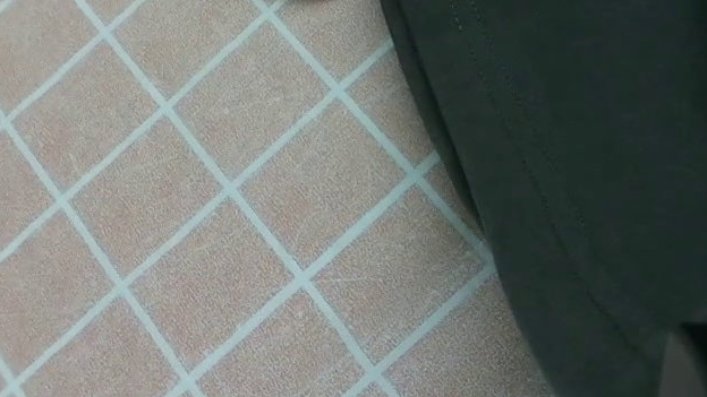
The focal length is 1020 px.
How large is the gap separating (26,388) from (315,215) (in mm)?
112

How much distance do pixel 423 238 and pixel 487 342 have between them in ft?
0.121

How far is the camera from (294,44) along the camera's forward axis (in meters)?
0.340

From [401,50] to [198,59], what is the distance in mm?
75

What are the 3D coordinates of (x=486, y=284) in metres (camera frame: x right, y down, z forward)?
(0.039, 0.025, 0.303)

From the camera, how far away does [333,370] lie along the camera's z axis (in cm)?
31.1

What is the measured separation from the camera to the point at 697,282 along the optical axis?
0.260 m

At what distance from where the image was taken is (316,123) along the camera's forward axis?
33.1cm

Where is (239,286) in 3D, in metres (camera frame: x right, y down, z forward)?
(-0.036, 0.028, 0.326)

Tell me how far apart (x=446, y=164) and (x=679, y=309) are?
84mm

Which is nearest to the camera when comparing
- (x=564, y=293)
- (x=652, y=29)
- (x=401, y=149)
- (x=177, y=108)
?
(x=564, y=293)

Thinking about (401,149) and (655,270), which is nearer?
(655,270)

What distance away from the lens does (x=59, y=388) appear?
33.7 cm

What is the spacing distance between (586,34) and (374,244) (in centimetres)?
9.0

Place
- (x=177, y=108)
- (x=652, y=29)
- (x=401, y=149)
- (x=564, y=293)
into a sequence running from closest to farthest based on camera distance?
1. (x=564, y=293)
2. (x=652, y=29)
3. (x=401, y=149)
4. (x=177, y=108)

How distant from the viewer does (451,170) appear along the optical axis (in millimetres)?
308

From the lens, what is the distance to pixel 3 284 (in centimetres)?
35.2

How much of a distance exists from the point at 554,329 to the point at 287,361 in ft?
0.302

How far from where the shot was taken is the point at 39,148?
1.183 feet

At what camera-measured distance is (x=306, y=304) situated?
1.044ft

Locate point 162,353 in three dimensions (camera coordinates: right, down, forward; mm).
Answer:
(-61, 49, 329)

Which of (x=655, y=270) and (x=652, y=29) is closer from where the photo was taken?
(x=655, y=270)

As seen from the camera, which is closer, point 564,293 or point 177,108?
point 564,293
